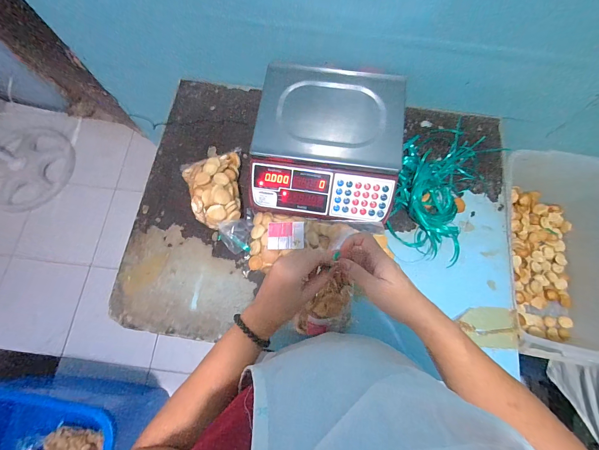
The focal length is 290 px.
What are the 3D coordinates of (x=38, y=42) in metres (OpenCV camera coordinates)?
(-1.336, -0.935, 1.468)

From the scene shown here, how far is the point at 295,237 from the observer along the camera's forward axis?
56.8 cm

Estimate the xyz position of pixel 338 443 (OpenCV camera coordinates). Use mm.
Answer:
(28, 154, 202)

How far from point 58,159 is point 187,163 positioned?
1.397 meters

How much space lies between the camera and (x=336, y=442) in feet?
0.666

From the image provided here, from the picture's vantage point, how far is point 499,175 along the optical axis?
659 mm

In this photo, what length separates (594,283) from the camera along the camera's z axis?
77.7 centimetres

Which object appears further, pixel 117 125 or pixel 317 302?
pixel 117 125

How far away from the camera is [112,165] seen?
5.107ft

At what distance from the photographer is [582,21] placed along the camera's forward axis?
650 millimetres

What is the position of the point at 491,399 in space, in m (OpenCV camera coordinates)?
(0.203, 0.184, 0.303)

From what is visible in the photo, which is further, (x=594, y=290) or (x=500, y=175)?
(x=594, y=290)

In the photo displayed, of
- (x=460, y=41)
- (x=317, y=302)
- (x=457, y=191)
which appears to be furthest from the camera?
(x=460, y=41)

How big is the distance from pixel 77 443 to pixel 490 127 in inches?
69.76

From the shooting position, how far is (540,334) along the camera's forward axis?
30.56 inches

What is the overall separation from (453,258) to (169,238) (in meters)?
0.608

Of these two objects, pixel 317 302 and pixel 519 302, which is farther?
pixel 519 302

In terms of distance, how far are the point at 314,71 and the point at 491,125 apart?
45.3 centimetres

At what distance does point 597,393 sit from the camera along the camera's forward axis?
2.537 feet

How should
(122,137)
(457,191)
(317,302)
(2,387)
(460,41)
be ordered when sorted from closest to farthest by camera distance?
(317,302) < (457,191) < (460,41) < (2,387) < (122,137)

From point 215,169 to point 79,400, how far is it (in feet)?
4.218

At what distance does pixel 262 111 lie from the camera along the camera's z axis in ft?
1.905

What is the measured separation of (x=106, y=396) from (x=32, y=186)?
1155 millimetres
